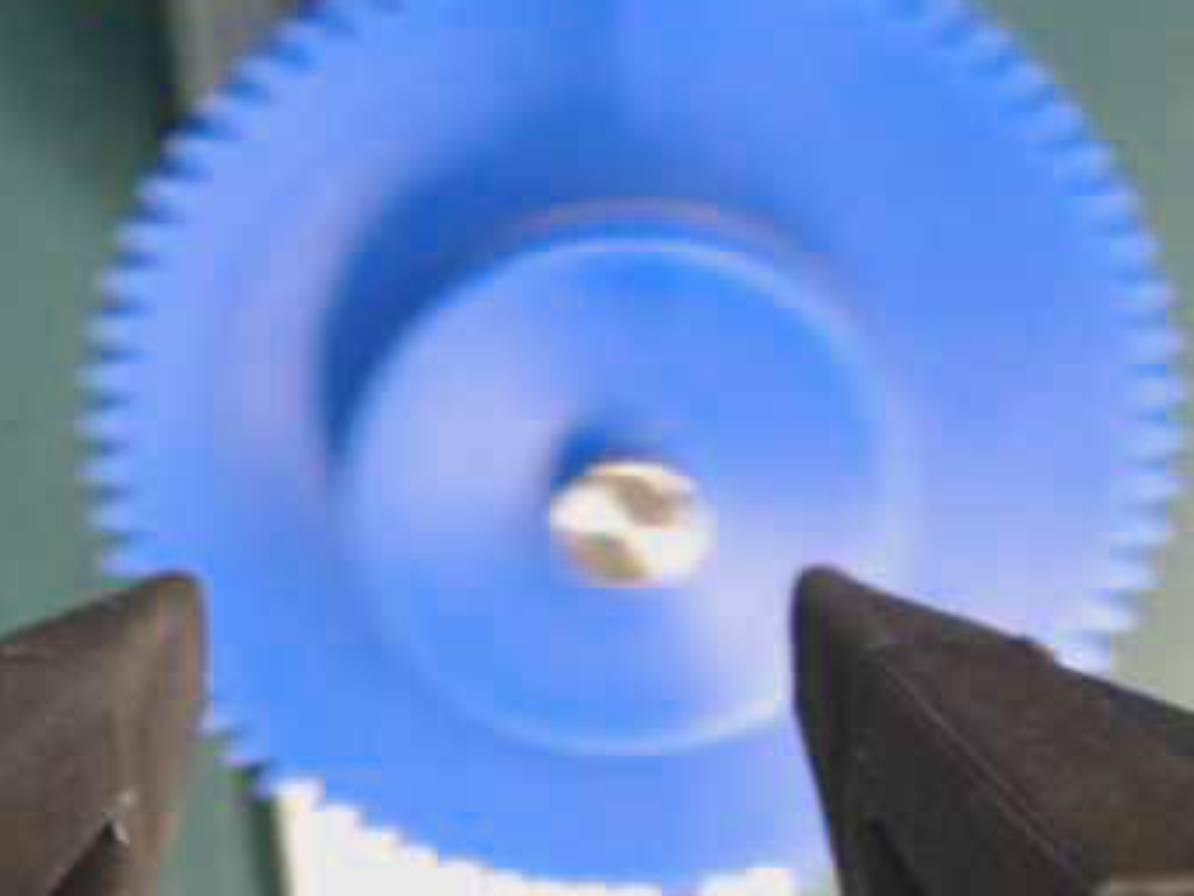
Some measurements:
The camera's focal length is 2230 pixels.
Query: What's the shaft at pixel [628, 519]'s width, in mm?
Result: 14 millimetres
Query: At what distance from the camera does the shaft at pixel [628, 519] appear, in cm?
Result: 20.1 centimetres
